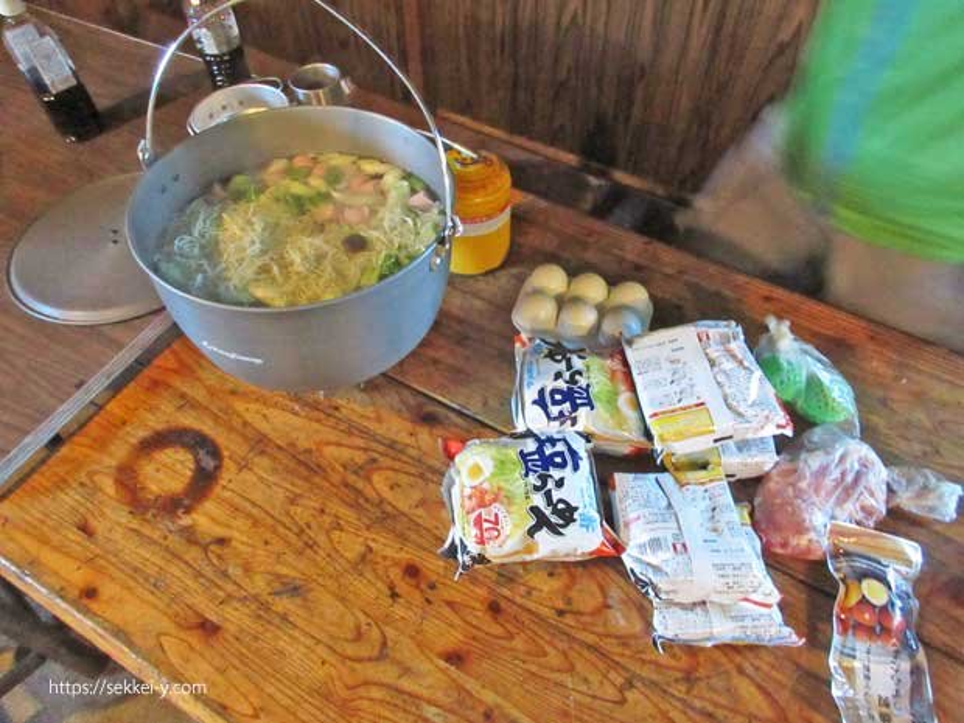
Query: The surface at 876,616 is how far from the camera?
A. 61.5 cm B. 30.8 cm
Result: A. 61.5 cm
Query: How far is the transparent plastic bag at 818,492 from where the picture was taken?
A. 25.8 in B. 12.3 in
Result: A. 25.8 in
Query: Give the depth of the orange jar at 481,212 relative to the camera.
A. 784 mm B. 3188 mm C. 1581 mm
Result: A. 784 mm
